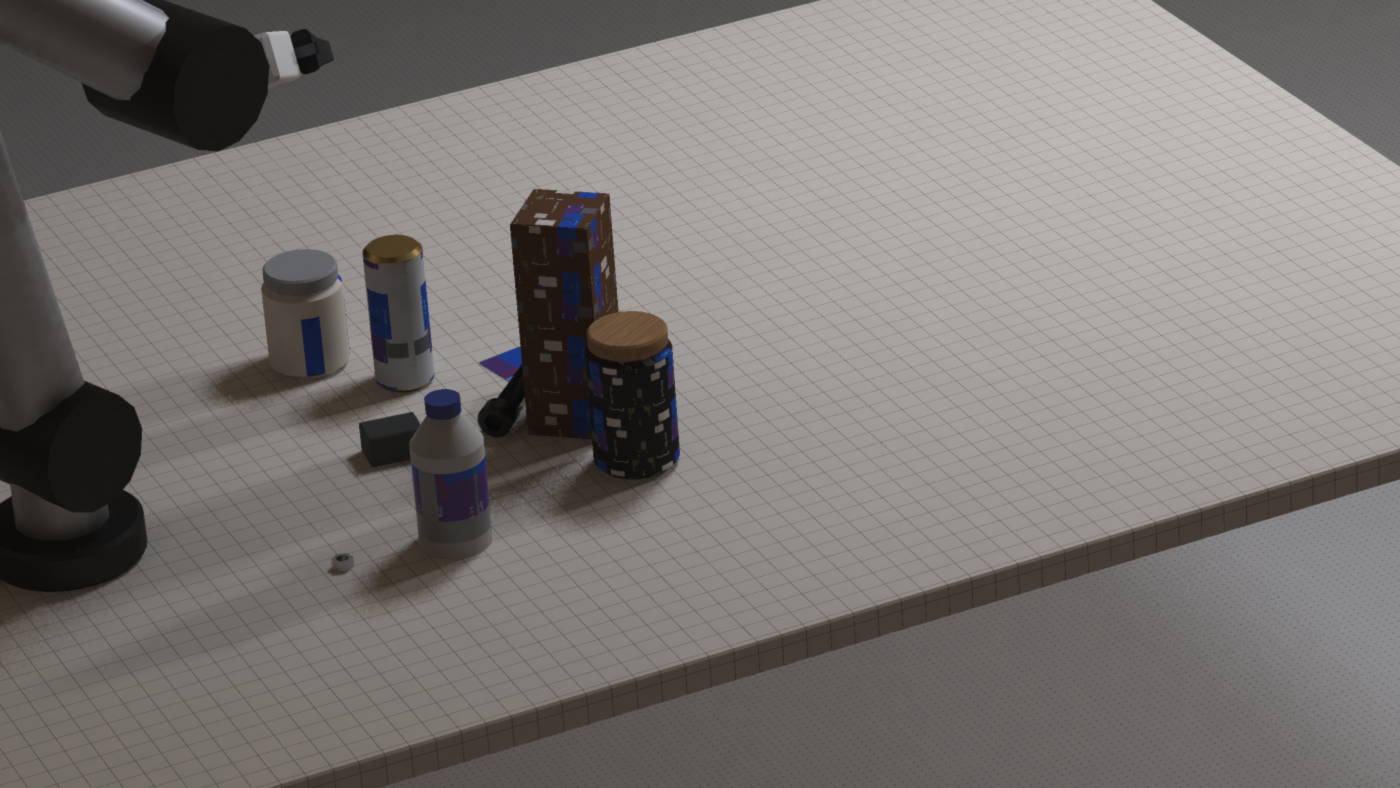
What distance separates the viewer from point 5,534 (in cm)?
428.6

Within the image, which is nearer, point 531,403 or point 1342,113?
point 531,403

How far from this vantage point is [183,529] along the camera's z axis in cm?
434.7

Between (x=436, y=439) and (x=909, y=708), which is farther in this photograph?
(x=909, y=708)

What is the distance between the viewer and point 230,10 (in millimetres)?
7450

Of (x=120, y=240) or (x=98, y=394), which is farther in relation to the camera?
(x=120, y=240)

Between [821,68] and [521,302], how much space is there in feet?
2.614

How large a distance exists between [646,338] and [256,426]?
0.396m

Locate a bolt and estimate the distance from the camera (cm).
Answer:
[502, 408], 444.4 cm

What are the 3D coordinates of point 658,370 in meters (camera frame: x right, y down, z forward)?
(-0.035, -0.020, 4.331)

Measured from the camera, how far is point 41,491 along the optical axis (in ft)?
13.858

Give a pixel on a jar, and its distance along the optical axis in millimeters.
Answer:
(304,314), 4540 millimeters

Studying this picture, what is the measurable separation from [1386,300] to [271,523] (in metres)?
1.026

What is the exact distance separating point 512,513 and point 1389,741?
1.500 meters

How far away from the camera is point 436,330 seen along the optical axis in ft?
15.244

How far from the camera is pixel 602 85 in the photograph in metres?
5.099

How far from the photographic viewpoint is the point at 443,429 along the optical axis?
423.1cm

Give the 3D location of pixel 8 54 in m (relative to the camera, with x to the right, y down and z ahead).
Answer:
(-0.994, -0.488, 7.359)

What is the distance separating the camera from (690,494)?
434.6 centimetres
